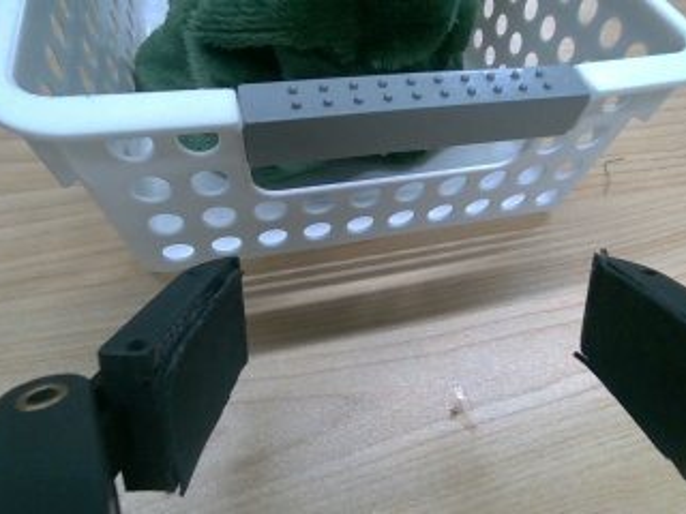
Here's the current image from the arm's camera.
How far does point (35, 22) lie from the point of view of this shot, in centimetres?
The camera is 10.8cm from point (35, 22).

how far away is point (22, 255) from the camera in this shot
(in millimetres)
It's 159mm away.

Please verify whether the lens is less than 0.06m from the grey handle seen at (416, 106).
no

